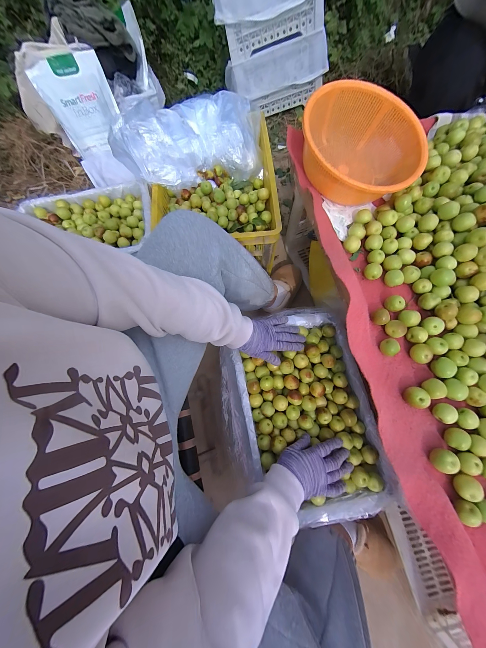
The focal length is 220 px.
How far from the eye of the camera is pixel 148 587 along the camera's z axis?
0.225m

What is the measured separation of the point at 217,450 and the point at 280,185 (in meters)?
1.133

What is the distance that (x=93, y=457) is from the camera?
0.169 meters

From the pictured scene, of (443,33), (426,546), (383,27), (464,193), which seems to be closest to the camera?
(464,193)

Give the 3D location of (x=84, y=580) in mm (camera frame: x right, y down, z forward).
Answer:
(-98, 159, 137)

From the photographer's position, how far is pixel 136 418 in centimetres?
23.7

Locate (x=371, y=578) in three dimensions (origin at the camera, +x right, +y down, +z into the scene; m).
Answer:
(0.344, 0.684, 0.592)

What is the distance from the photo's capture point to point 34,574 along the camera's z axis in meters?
0.128

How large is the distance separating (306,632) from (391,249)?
630 mm

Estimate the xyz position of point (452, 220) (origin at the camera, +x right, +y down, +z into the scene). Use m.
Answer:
(0.415, -0.206, 0.437)

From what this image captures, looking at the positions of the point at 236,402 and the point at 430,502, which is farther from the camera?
the point at 236,402

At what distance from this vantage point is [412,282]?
1.448 feet

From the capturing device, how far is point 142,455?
0.685 ft

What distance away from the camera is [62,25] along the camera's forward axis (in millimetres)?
850

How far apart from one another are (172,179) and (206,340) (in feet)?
1.820

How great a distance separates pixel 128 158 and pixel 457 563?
1.084 m

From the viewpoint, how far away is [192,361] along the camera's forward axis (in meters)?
0.449

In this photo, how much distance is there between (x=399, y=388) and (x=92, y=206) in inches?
39.90

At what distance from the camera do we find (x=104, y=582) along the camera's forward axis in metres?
0.141

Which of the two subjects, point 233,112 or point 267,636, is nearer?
point 267,636

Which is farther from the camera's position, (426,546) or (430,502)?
(426,546)

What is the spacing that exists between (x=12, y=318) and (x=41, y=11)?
1.733m

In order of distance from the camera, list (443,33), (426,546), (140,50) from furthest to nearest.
(140,50)
(443,33)
(426,546)
